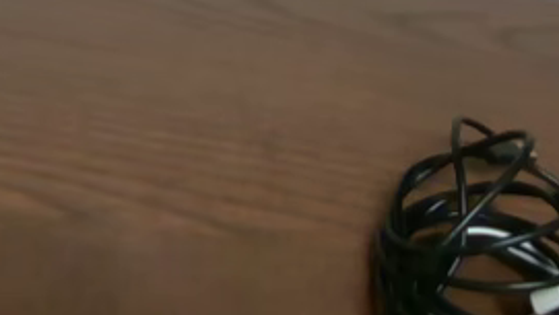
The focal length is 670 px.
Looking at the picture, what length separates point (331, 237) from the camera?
1.088 ft

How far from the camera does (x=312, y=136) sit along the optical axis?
1.278 feet

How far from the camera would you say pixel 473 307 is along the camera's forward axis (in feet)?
1.033

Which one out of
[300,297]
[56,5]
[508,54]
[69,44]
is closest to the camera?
[300,297]

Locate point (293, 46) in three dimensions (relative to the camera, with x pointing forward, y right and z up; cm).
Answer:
(46.5, 1.0, 7.8)

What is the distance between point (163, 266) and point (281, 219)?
0.064m

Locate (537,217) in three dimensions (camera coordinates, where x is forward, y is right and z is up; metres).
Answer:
(0.372, 0.142, -0.033)

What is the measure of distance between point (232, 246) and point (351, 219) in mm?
65

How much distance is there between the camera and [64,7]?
1.466ft

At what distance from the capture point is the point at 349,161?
378mm

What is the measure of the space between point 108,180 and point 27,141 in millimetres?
49

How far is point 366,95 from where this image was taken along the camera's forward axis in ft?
1.420

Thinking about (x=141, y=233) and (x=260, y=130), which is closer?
(x=141, y=233)

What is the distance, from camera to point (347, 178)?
36.8cm

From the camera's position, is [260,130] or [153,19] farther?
[153,19]

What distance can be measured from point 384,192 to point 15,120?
19.9cm

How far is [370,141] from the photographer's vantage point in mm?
396

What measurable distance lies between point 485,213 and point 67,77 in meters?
0.243

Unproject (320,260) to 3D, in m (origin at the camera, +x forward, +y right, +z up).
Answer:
(0.319, 0.019, -0.047)

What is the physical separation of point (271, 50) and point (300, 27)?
0.141 feet

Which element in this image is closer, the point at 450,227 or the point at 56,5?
the point at 450,227

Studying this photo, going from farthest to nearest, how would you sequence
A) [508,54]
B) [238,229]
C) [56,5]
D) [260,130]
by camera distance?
[508,54], [56,5], [260,130], [238,229]

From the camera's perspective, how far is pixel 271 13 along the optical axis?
0.493 meters
